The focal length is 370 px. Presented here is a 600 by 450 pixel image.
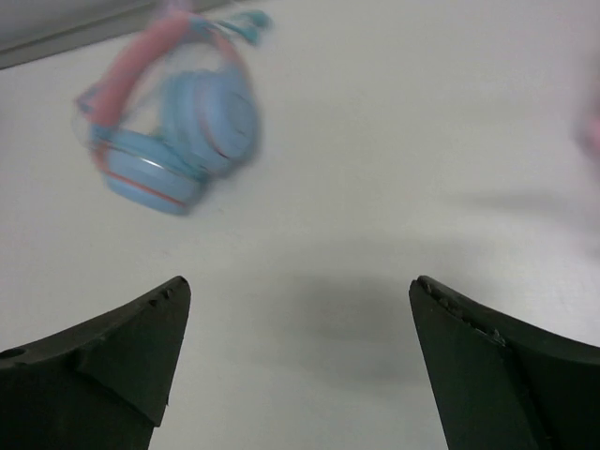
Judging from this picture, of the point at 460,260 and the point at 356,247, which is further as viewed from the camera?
the point at 356,247

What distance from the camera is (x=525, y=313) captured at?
0.242m

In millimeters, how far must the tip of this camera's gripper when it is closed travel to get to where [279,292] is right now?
165

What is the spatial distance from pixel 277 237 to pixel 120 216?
185 millimetres

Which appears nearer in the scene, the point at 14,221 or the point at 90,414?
the point at 90,414

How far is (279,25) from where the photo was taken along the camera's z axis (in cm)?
34.3

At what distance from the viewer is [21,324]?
16.67 inches

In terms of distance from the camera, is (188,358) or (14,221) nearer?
(188,358)

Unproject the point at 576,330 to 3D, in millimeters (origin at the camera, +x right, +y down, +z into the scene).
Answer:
(177, 64, 231)

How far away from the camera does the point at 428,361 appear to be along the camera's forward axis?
5.08 inches

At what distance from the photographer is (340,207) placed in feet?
0.981

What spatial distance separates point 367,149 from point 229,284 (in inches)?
6.56

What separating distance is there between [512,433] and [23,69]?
2.058 ft

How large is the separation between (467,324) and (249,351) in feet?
0.807

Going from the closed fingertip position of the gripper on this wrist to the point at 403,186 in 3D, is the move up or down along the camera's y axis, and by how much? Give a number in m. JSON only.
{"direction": "up", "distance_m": 0.057}

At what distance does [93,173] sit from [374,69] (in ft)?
1.050

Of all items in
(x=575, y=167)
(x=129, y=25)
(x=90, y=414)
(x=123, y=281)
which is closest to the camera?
(x=90, y=414)

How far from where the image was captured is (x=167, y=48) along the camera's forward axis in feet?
1.278

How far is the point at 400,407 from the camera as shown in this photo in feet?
0.864

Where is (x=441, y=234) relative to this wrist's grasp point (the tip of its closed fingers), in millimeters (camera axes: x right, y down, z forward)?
(106, -19, 120)

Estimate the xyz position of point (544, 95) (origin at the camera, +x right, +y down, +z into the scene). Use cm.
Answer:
(17.2, -9.5, 25.4)

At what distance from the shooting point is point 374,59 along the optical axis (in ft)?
0.998

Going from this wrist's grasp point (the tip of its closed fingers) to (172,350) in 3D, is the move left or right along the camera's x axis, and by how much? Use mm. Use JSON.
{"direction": "left", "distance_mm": 42}

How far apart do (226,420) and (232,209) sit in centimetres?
18.3

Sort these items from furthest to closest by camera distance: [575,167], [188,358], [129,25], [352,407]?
1. [129,25]
2. [188,358]
3. [352,407]
4. [575,167]

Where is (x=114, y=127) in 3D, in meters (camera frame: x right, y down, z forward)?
(-0.204, -0.113, 0.404)

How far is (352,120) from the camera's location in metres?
0.305
